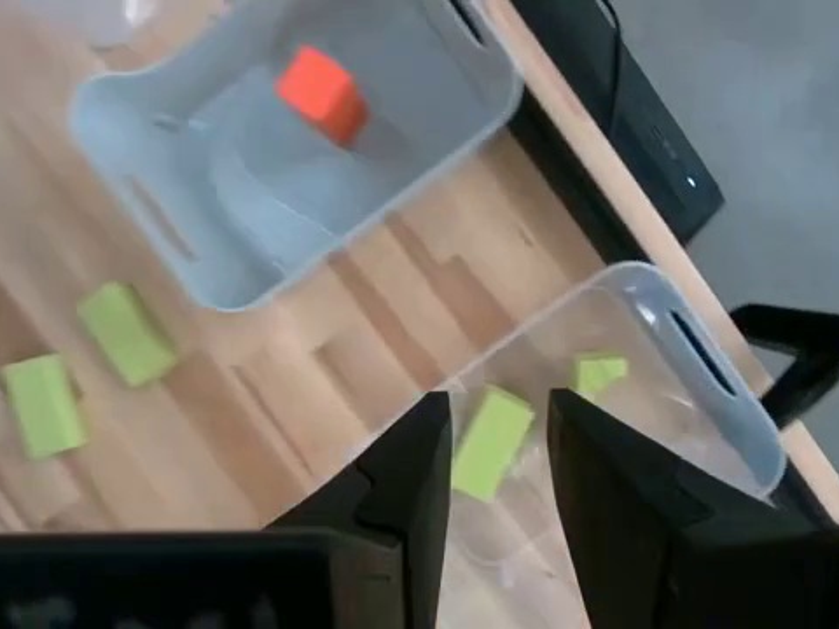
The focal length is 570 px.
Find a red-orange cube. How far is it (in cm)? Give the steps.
Pixel: (318, 88)
Edge pixels: (306, 120), (345, 71)
Apparent span = sqrt((345 - 306)^2 + (120 - 71)^2) = 63 px
True span: about 3.3 cm
Distance from the camera = focal length * true span / apparent span = 570 * 3.3 / 63 = 29.9 cm
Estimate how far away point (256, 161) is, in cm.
36.3
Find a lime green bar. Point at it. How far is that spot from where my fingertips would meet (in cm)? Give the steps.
Where the fingertips would meet: at (507, 412), depth: about 10.9 cm
Lime green bar: at (39, 383), depth: about 35.6 cm
Forward = object depth - fingertip depth = 35.6 - 10.9 = 24.7 cm
Right of the fingertips: about -27.3 cm
Down from the fingertips: about 2.5 cm
Straight-line distance = sqrt(forward^2 + right^2 + down^2) = sqrt(24.7^2 + (-27.3)^2 + 2.5^2) = 36.9 cm
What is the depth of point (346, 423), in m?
0.37
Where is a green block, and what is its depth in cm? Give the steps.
Pixel: (135, 346)
Edge pixels: (96, 290), (158, 377)
Apparent span = sqrt((158 - 96)^2 + (377 - 290)^2) = 107 px
True span: about 6.7 cm
Distance from the camera = focal length * true span / apparent span = 570 * 6.7 / 107 = 35.7 cm
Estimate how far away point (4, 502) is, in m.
0.38
